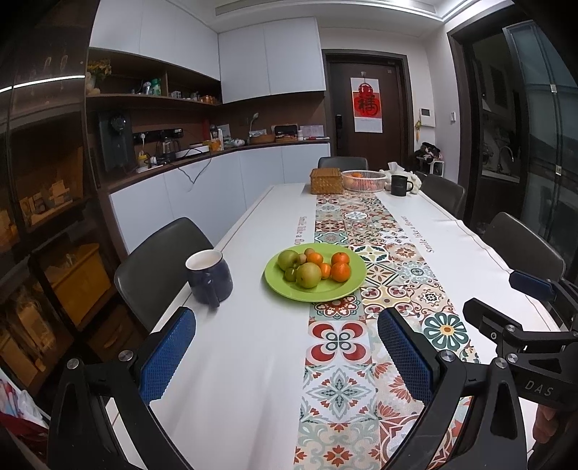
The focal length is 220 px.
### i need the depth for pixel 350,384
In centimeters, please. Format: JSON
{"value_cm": 25.1}

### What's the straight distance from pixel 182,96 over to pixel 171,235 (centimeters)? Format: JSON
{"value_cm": 180.8}

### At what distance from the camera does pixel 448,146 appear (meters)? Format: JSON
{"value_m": 1.618}

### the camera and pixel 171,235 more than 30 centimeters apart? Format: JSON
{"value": true}

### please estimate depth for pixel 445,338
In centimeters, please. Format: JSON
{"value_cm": 27.7}

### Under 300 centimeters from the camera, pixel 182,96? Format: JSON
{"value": true}

